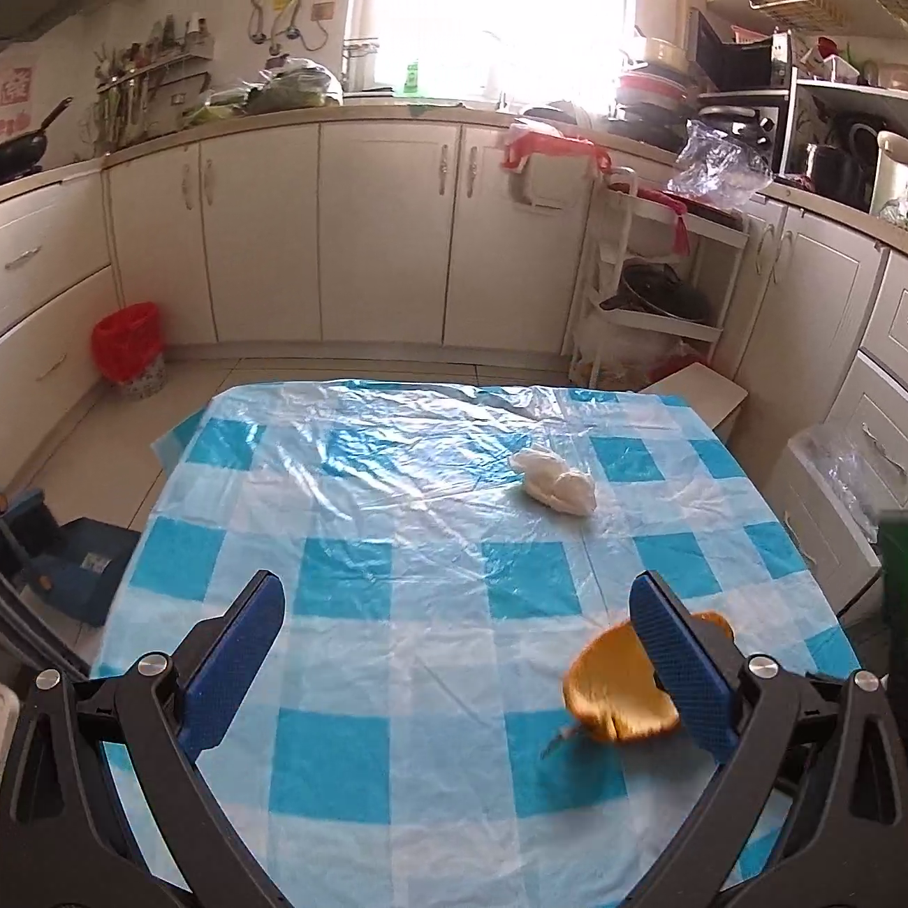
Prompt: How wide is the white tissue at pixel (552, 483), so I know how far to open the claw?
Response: Around 3.4cm

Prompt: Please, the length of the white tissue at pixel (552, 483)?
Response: Around 6.9cm

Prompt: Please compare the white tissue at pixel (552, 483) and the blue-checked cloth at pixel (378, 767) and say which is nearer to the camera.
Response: The blue-checked cloth

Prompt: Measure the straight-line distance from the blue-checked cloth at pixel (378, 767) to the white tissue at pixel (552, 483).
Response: Around 21.0cm

